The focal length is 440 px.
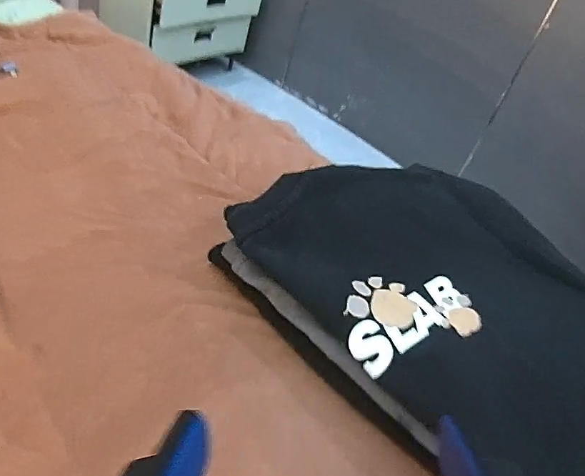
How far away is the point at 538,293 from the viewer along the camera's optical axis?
33.1 cm

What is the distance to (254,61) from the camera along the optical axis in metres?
1.475

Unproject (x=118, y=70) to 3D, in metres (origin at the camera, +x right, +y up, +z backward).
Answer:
(-0.242, 0.238, -0.547)

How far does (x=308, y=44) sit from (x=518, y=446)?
131.2cm

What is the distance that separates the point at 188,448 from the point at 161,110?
46.9 centimetres

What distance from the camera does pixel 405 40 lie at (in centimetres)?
109.4

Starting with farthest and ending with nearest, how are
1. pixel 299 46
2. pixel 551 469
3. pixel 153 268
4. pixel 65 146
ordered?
pixel 299 46 > pixel 65 146 > pixel 153 268 > pixel 551 469

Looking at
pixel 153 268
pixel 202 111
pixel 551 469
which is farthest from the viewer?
pixel 202 111

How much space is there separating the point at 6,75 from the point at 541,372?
721mm

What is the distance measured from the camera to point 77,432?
23.5 cm

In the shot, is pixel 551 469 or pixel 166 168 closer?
pixel 551 469

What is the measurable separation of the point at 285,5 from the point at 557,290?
4.143ft

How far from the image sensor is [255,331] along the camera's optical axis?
318 millimetres

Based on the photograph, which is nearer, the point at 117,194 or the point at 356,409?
the point at 356,409

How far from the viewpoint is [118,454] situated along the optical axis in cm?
23.2

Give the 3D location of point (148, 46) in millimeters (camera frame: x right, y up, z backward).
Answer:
(-421, 570, -1155)

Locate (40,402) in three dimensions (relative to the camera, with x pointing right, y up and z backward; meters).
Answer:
(-0.170, -0.102, -0.241)

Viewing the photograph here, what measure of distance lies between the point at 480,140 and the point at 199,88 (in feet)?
2.708

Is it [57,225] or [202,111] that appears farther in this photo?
[202,111]

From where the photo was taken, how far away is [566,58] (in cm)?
83.1

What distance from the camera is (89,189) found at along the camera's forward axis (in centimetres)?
38.3

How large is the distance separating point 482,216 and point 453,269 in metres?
0.094

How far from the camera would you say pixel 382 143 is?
4.271 feet
